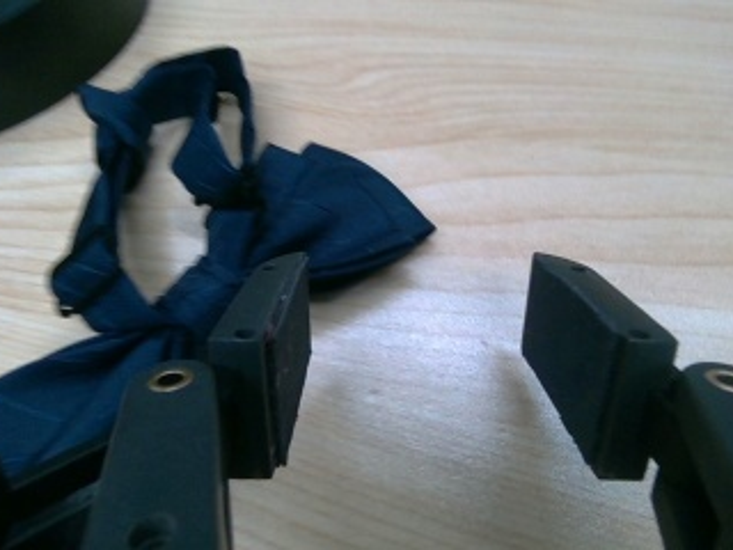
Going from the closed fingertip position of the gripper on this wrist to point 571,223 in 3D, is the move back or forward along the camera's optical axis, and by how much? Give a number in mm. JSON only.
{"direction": "forward", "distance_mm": 24}

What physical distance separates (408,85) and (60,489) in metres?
0.148

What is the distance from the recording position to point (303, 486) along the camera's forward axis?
108 millimetres

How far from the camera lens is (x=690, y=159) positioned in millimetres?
144

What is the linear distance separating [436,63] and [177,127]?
9.1 centimetres

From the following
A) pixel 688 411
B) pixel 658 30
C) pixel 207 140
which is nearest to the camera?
pixel 688 411

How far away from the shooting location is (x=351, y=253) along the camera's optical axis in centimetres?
12.7

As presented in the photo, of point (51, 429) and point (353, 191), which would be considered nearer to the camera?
point (51, 429)

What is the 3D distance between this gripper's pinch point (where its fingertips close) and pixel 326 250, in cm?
2.9

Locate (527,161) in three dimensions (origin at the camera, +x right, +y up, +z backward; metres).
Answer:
(0.048, 0.034, -0.148)

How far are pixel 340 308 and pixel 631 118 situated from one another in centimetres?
11.0

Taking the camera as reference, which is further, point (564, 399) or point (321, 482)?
point (321, 482)

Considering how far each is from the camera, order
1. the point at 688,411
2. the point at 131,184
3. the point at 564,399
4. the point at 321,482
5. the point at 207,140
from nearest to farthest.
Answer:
the point at 688,411 → the point at 564,399 → the point at 321,482 → the point at 207,140 → the point at 131,184

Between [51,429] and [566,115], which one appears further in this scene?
[566,115]

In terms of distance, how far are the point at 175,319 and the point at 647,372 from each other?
90mm

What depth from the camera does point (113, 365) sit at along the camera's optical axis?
113 millimetres

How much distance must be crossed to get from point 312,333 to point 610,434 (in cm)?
7.3

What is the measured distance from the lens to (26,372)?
11.2cm

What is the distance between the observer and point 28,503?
0.061 metres

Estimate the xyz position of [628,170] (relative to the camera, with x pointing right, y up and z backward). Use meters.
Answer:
(0.077, 0.031, -0.143)

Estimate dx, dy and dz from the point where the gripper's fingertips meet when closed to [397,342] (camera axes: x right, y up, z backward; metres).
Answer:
(-0.004, -0.010, -0.011)

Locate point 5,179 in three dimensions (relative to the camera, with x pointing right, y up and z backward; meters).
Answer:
(-0.114, 0.030, -0.159)

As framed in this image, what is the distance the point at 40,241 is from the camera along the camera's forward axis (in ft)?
0.477

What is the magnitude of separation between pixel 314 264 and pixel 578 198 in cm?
7.7

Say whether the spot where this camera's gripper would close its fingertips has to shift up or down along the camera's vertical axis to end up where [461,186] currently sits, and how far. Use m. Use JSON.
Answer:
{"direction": "up", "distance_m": 0.032}

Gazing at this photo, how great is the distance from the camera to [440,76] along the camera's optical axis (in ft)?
0.555

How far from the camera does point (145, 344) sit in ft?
0.365
